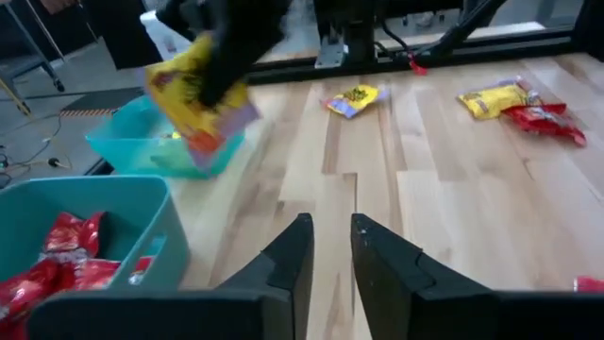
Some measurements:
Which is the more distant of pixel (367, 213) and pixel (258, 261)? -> pixel (367, 213)
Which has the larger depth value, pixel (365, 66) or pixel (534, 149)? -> pixel (365, 66)
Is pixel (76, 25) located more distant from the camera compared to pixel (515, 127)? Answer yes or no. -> yes
